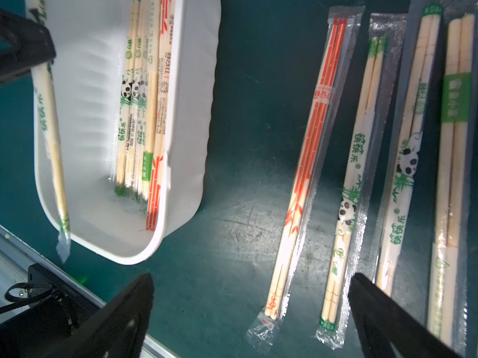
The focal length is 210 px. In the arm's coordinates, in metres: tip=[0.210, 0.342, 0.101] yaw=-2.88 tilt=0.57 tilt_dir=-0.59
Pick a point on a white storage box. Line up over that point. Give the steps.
White storage box: pixel (88, 14)
Going straight down, the gripper lands at: (289, 232)
Error right in the image: about -0.196 m
Error up in the image: about 0.192 m
Image right, in the arm's axes = (cos(yaw), sin(yaw)) = (cos(-2.88), sin(-2.88)) = (-0.966, -0.259)
Image up, in the arm's axes = (-sin(yaw), cos(yaw)) = (0.259, -0.966)
Move = error right * image right + error up * image up = -0.196 * (-0.966, -0.259) + 0.192 * (0.259, -0.966) = (0.239, -0.135) m
Goal = tip + move = (0.210, 0.342) + (0.239, -0.135) = (0.449, 0.207) m
Length of the move = sqrt(0.239^2 + (-0.135)^2) = 0.274 m
Lined up to begin with (within 0.02 m)? 0.274 >= 0.02, so no
